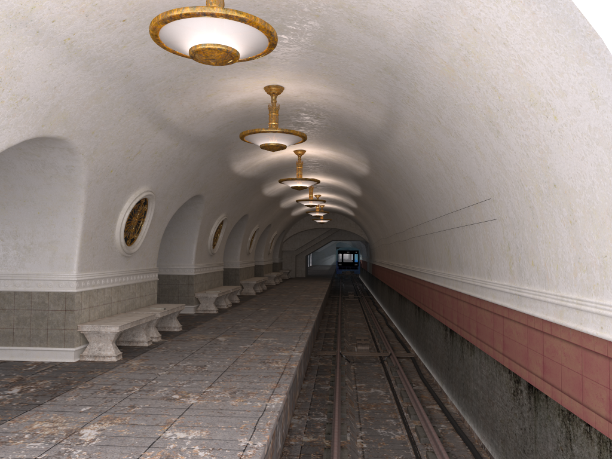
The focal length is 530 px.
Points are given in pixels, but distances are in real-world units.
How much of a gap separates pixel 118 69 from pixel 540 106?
14.3 feet

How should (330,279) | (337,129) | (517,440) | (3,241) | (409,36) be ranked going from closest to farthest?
(409,36), (517,440), (3,241), (337,129), (330,279)

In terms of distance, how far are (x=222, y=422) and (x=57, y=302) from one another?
3.87 metres

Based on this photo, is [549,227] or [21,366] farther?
[21,366]

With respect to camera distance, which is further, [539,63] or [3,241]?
[3,241]

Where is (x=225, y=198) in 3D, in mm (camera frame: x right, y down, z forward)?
(-2159, -821, 14132)

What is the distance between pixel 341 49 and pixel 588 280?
11.8ft

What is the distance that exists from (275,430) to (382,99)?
4.34m

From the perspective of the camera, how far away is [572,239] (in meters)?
4.13

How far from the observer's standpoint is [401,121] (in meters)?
7.32

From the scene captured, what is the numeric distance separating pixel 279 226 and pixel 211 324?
15.8 meters

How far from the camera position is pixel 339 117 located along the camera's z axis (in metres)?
9.01

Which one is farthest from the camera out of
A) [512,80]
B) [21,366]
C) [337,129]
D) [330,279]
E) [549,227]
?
[330,279]

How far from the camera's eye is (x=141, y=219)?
9.43 m

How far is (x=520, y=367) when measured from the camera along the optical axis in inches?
215

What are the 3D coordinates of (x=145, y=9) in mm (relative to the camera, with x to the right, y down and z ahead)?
(-1530, -2094, 5053)

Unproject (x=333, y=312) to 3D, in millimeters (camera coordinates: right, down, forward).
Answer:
(1190, 3622, 23189)

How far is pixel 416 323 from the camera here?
13692mm

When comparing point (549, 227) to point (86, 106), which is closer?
point (549, 227)

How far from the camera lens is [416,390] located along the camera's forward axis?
10007 mm

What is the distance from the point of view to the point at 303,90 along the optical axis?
794 cm

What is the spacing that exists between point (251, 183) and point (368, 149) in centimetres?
538

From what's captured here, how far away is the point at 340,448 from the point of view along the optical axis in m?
6.72
